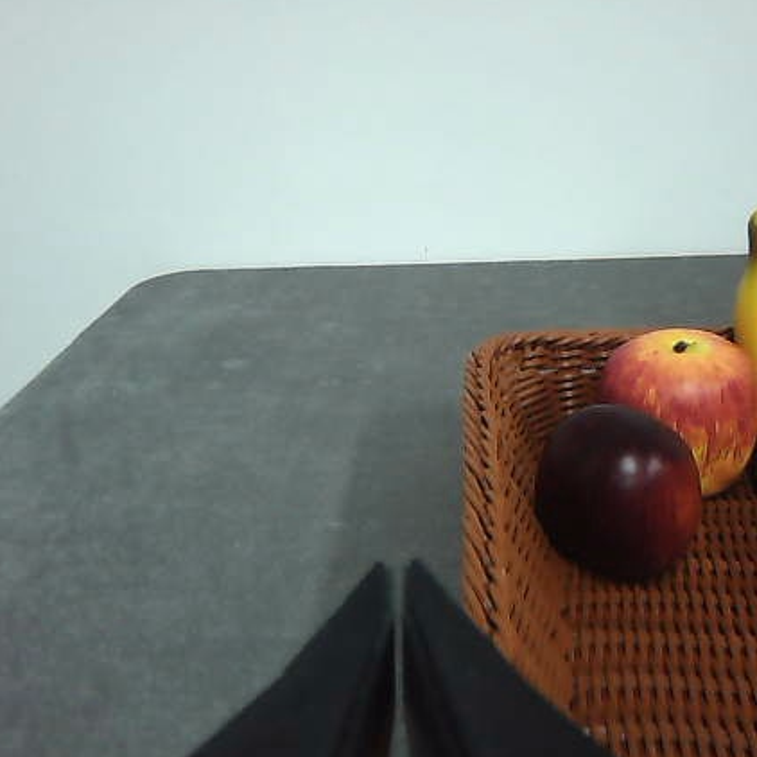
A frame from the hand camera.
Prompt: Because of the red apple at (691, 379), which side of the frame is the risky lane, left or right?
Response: right

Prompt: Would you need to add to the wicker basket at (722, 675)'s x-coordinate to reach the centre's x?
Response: no

